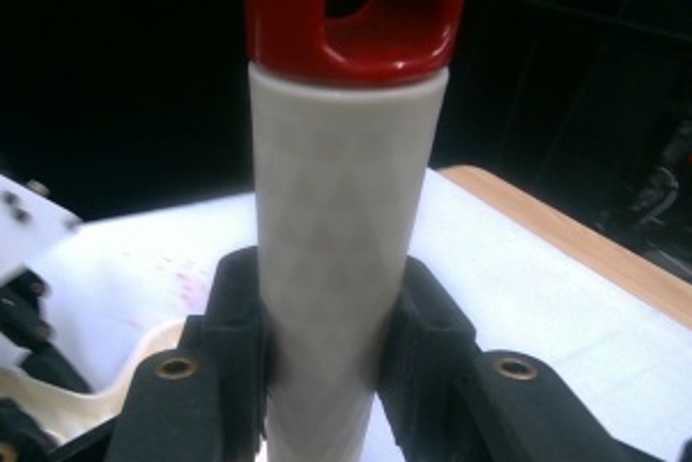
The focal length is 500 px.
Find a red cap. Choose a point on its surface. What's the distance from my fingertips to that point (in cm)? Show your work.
Where the fingertips would meet: pixel (316, 304), depth: about 11.2 cm
Red cap: pixel (385, 47), depth: about 6.0 cm
Ahead = object depth - fingertip depth = 6.0 - 11.2 = -5.2 cm
Right of the fingertips: about 0.4 cm
Down from the fingertips: about -3.4 cm
Distance = sqrt(ahead^2 + right^2 + down^2) = sqrt((-5.2)^2 + 0.4^2 + (-3.4)^2) = 6.2 cm
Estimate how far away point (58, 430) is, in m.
0.25
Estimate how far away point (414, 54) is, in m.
0.06
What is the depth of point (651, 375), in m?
0.32
